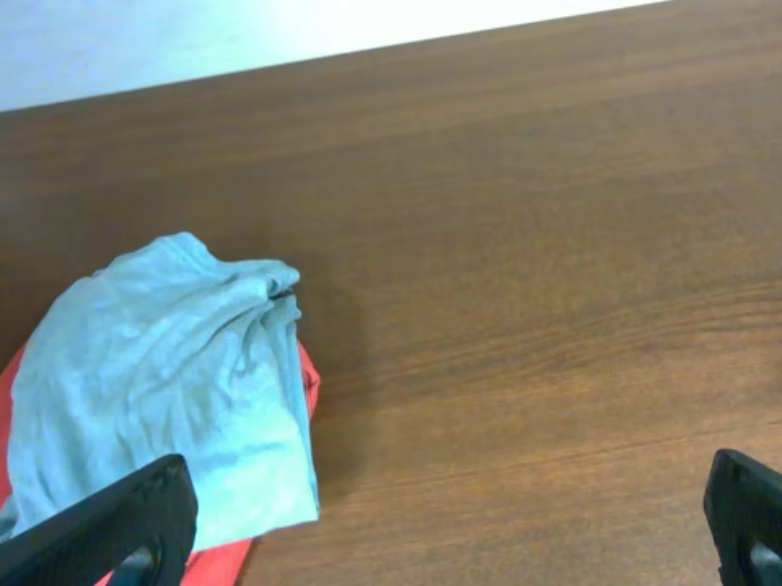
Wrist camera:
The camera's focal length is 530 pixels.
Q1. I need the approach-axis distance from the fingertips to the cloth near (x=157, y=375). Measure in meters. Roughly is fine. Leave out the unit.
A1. 0.18

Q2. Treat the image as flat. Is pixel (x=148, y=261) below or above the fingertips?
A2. above

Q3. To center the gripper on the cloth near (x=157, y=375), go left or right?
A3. left

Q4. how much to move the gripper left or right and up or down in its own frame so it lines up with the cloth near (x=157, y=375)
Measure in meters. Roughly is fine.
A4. left by 0.17 / down by 0.10

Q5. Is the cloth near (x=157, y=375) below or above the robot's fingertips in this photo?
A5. above

